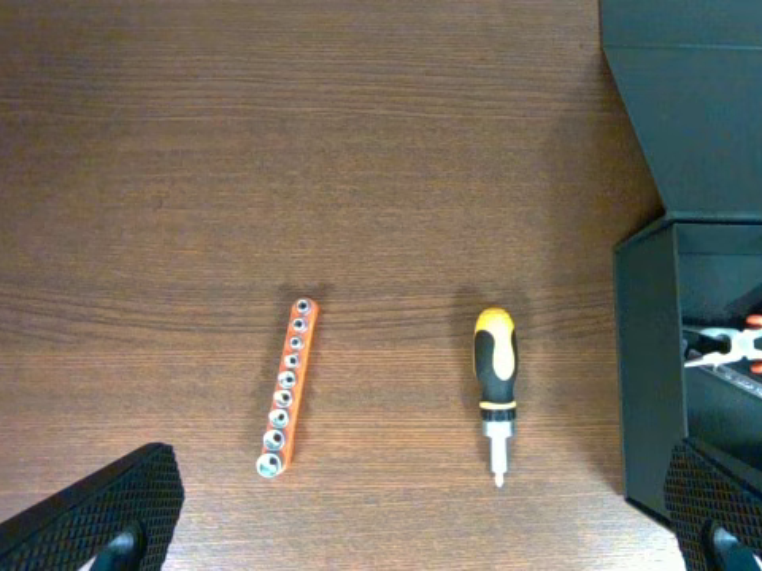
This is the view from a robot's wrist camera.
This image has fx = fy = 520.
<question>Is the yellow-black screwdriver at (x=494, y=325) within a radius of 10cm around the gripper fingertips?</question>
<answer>No</answer>
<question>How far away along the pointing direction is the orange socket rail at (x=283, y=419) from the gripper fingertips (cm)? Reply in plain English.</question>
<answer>20.1cm forward.</answer>
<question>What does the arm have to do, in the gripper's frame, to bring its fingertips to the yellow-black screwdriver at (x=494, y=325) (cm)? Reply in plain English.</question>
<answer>It's 4.5cm right, 10.3cm down and 22.8cm forward in the gripper's frame.</answer>
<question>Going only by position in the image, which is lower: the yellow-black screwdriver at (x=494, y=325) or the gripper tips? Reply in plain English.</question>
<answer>In the image, the gripper tips appear lower than the yellow-black screwdriver at (x=494, y=325).</answer>
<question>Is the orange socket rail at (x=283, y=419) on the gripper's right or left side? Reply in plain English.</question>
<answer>The orange socket rail at (x=283, y=419)? left.</answer>
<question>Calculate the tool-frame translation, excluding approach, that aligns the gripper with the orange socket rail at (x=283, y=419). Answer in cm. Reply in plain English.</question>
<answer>In the gripper's frame, pointing the fingers straight at the orange socket rail at (x=283, y=419) calls for a shift of 9.7cm left and 16.1cm down.</answer>
